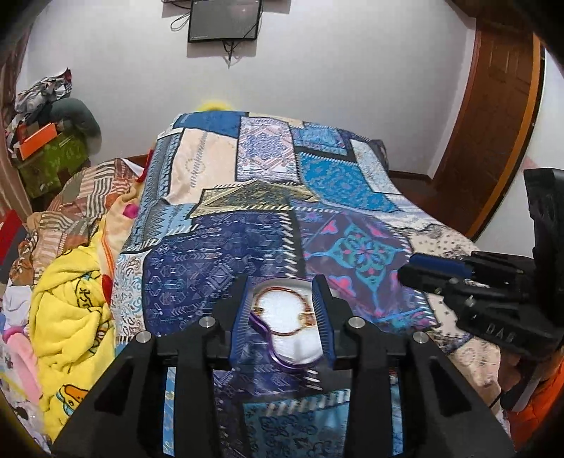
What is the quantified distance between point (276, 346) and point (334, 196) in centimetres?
41.1

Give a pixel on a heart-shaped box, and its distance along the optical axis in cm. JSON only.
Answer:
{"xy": [282, 346], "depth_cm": 18.3}

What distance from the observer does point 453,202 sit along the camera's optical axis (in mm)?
1548

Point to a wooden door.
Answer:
(494, 123)

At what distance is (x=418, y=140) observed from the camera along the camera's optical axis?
5.274 ft

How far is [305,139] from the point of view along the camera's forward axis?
2.207 feet

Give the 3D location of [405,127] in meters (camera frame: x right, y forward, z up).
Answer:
(1.063, 1.503, 0.863)

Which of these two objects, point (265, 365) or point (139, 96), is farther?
point (139, 96)

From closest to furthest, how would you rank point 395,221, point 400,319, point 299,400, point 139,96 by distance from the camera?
point 299,400 → point 400,319 → point 395,221 → point 139,96

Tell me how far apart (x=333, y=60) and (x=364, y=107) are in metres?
0.438

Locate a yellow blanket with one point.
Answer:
[67, 317]

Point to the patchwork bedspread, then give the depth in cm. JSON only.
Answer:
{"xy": [219, 246], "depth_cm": 26.3}

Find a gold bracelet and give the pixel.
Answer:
(278,292)

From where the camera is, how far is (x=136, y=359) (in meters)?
0.051

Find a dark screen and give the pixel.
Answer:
(223, 19)

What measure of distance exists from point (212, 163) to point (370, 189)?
0.456 meters

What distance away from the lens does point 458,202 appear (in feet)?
4.842

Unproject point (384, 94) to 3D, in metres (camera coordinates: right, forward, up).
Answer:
(0.773, 1.281, 1.003)

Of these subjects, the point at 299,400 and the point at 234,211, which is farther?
the point at 234,211

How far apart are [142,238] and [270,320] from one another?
241mm

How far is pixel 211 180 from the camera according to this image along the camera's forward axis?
1.613 ft

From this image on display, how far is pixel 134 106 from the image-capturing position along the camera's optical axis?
3.260 feet

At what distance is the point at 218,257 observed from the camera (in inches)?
9.94
